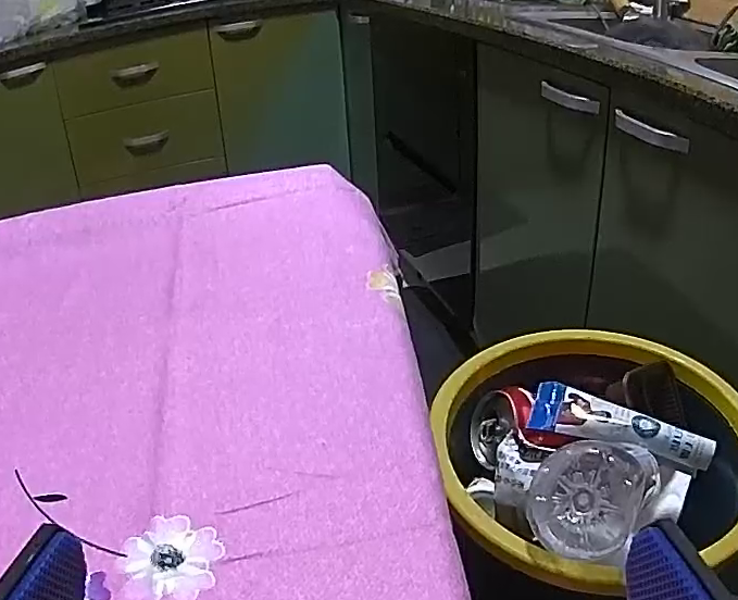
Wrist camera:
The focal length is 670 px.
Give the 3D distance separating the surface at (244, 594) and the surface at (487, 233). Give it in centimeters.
113.7 cm
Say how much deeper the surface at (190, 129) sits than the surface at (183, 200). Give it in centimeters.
134.4 cm
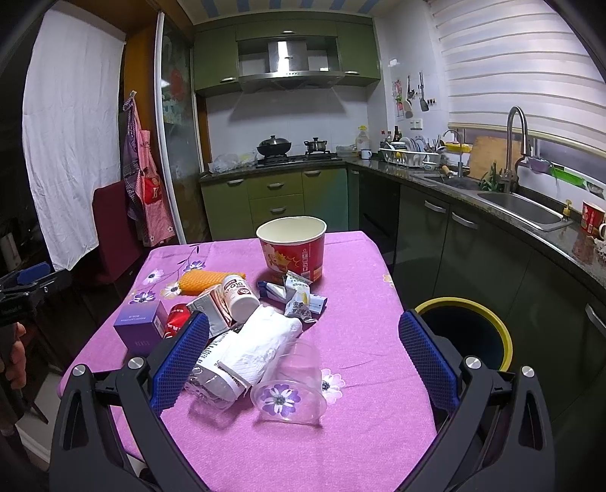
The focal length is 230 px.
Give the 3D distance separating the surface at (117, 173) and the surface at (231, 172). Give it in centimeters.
99.0 cm
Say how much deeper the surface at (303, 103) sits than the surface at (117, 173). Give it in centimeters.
97.1 cm
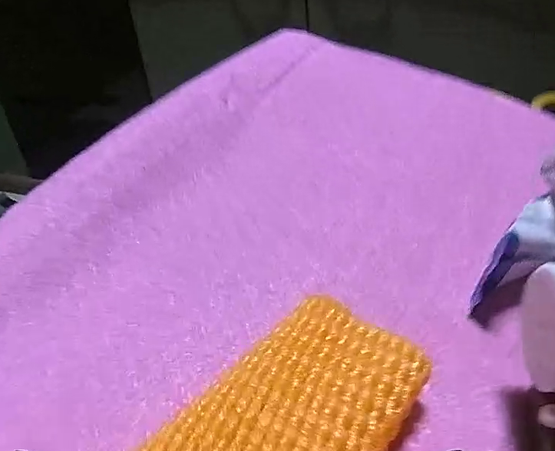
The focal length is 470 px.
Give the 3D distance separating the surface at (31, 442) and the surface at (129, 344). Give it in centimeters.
5.8 cm
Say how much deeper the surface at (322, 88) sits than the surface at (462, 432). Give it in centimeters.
19.1 cm
